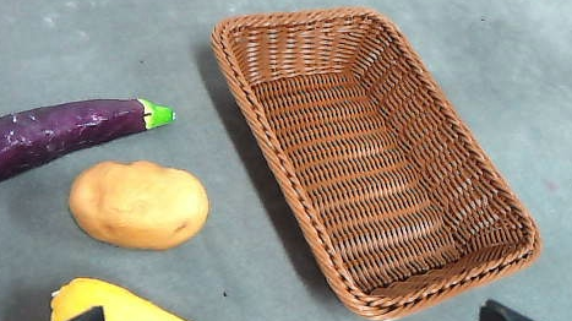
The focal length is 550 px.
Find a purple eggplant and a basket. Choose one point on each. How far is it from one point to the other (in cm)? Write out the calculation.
Purple eggplant: pixel (11, 143), depth ≈ 38.9 cm
Basket: pixel (409, 217), depth ≈ 49.7 cm
Difference in the image plane ≈ 30.5 cm
Depth difference = 49.7 - 38.9 = 10.8 cm
Straight-line distance = sqrt(difference in the image plane^2 + depth difference^2) = sqrt(30.5^2 + 10.8^2) = 32.4 cm
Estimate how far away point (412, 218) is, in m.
0.496
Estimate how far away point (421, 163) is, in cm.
52.4
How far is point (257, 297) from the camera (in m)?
0.421
